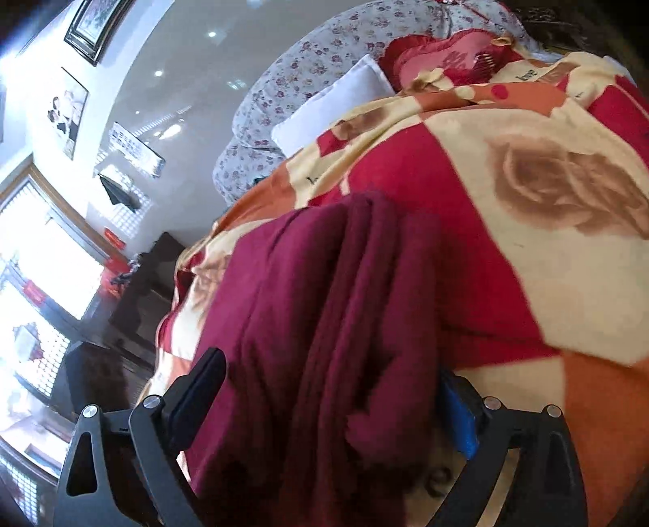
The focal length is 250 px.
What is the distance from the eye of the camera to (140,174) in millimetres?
1256

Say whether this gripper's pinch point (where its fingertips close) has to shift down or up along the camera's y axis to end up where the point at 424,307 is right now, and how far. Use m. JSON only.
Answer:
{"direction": "up", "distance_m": 0.025}

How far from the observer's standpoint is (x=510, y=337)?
0.084 meters

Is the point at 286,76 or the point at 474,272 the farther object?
the point at 286,76

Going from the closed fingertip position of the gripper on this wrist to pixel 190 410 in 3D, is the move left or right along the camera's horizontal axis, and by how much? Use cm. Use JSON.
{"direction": "left", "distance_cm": 4.9}

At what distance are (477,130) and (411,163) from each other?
8.7 centimetres

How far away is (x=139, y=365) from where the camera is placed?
69.74 inches

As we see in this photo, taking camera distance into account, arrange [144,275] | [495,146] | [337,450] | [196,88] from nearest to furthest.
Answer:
1. [337,450]
2. [495,146]
3. [196,88]
4. [144,275]

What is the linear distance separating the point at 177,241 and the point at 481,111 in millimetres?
2018

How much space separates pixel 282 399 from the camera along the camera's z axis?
0.096 m

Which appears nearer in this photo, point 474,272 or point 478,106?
point 474,272

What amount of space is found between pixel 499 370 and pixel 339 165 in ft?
1.062

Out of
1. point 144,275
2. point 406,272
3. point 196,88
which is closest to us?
point 406,272

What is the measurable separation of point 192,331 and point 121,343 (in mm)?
2116

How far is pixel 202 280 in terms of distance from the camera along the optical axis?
17.28 inches

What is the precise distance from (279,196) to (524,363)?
0.444m

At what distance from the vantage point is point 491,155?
16.8 centimetres

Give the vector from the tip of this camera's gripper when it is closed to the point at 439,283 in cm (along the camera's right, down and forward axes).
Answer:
(6.7, -3.4, 0.1)

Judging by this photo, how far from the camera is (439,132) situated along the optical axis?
21.0 centimetres

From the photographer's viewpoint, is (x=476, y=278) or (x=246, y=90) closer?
(x=476, y=278)

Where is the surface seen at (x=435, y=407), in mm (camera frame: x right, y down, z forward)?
(49, 54, 87)

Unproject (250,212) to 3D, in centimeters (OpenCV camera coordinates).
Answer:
(-14.1, -13.5, 47.6)

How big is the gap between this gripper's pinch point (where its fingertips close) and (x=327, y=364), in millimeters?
34

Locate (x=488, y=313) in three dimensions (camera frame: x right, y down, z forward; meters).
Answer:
(0.081, 0.017, 0.099)

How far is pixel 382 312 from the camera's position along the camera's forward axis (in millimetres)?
104

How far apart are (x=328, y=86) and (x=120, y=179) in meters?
1.673

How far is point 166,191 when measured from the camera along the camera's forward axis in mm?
1359
